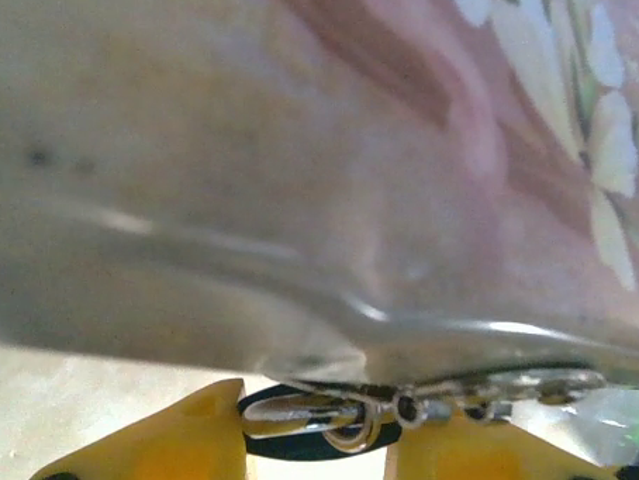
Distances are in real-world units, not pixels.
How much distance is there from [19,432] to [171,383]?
3.5 cm

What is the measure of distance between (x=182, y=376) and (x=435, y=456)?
0.283 feet

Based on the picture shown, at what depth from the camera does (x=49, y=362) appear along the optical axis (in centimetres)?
12.2

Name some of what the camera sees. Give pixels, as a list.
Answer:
- pink picture-printed tin box [438,83]
- tiny silvery-grey metal padlock [323,413]

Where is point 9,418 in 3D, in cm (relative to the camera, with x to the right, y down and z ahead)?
(-6.5, 3.8, 11.7)

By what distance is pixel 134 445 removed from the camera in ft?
0.234

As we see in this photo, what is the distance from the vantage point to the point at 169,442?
7.3cm

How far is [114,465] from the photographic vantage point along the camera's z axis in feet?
0.220

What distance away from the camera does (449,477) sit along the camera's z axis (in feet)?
0.236

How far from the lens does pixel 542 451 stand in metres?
0.071

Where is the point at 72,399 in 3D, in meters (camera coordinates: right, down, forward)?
(-0.056, 0.036, 0.125)

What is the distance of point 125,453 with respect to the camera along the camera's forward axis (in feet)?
0.228

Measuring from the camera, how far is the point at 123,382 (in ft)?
0.435
